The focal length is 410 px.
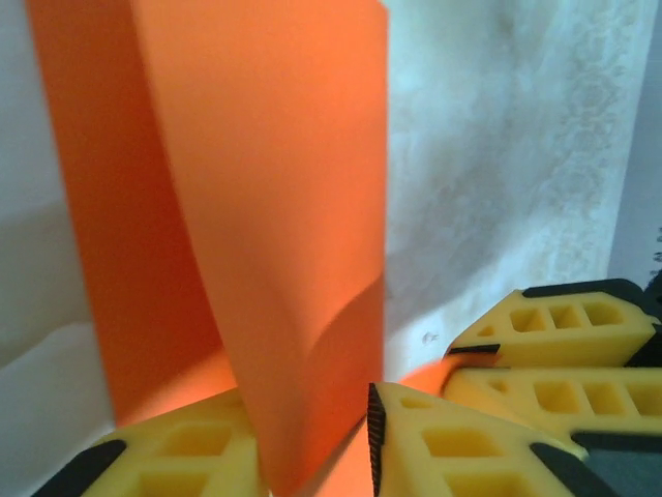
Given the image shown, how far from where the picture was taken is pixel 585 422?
0.107 meters

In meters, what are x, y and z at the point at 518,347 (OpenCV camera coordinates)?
(0.063, 0.031, 0.132)

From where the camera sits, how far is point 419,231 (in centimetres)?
16.9

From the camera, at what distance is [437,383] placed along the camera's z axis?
0.429ft

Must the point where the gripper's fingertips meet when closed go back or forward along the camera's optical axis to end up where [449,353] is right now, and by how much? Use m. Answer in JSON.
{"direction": "forward", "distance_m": 0.043}

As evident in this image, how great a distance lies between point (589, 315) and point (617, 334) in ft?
0.048

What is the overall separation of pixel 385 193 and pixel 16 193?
0.109 meters

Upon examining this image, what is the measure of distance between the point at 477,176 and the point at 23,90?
0.181 meters

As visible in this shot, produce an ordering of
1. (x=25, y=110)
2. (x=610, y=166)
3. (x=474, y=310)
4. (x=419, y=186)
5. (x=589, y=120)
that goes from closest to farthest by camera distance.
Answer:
1. (x=25, y=110)
2. (x=419, y=186)
3. (x=474, y=310)
4. (x=589, y=120)
5. (x=610, y=166)

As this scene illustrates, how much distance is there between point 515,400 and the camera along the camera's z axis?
0.116m

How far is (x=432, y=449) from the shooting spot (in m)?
0.070

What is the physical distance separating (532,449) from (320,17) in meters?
0.109

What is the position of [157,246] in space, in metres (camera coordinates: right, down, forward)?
(-0.037, -0.001, 0.091)

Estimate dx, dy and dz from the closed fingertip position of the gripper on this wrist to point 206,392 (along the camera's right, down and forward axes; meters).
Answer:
(-0.032, 0.003, 0.013)

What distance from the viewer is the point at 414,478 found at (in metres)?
0.056

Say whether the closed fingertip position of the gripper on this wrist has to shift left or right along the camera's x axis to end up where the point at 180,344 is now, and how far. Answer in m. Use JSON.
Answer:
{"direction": "left", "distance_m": 0.036}

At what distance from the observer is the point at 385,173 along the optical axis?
0.145m

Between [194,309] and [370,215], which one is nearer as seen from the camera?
[194,309]

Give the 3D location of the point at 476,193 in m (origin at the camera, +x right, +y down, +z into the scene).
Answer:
(0.075, -0.029, 0.201)

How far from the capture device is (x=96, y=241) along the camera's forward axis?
8.2 centimetres

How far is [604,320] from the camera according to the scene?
137mm

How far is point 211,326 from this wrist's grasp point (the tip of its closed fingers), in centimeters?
3.5

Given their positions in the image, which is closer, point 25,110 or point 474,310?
point 25,110

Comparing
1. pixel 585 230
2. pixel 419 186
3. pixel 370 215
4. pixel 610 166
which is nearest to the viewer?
pixel 370 215

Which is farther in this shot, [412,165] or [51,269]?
[412,165]

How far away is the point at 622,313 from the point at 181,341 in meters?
0.136
